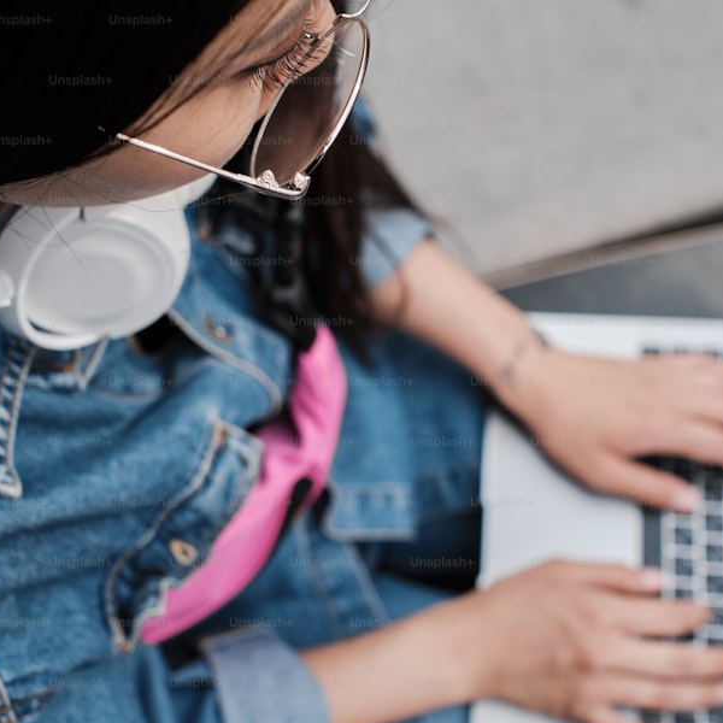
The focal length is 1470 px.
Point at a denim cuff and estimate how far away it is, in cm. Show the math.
Location: (389, 241)
Endpoints: (364, 281), (410, 210)
Span in the image = sqrt((410 - 364)^2 + (281 - 210)^2) = 85 px
Real span ≈ 4.9 cm
Distance = focal length * real span / span in the image = 1470 * 4.9 / 85 = 84.7 cm
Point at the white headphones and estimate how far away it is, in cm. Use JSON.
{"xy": [58, 274], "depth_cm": 61.9}
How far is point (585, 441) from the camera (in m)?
0.831
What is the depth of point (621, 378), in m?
0.852
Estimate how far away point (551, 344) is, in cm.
87.1
